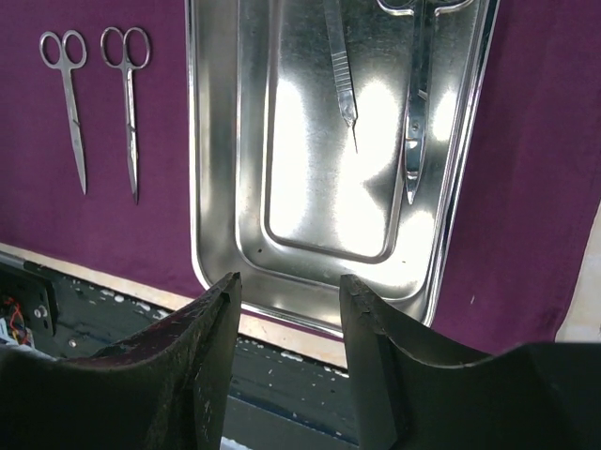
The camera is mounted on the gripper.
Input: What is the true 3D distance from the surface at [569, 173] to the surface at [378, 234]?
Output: That's roughly 10.8 cm.
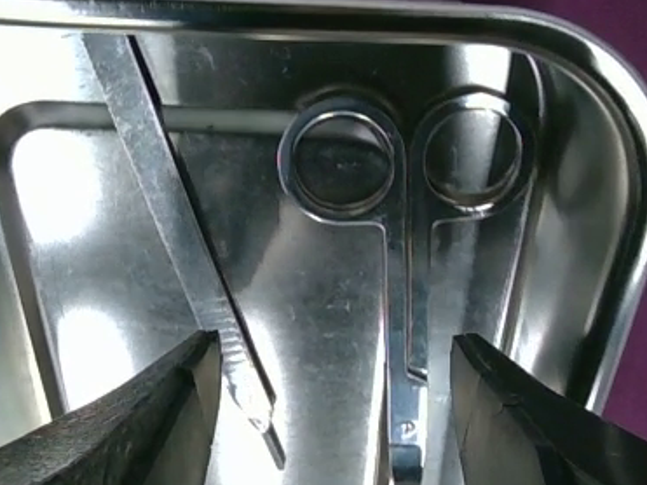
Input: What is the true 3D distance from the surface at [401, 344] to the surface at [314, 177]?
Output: That's roughly 5.0 cm.
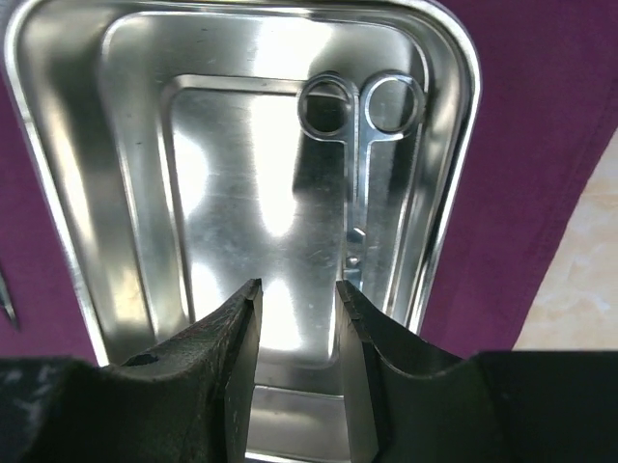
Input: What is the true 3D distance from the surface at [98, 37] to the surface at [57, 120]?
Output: That's roughly 4.0 cm.
